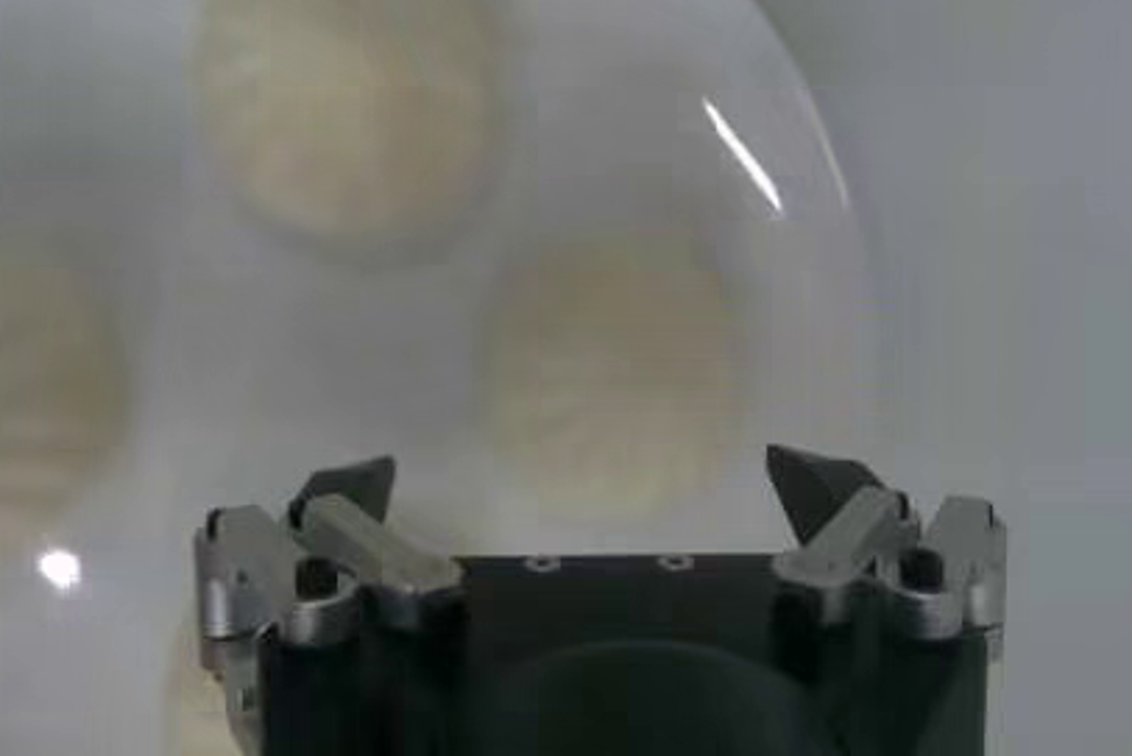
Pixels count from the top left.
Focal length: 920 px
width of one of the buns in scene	8.1 centimeters
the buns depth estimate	28.2 centimeters
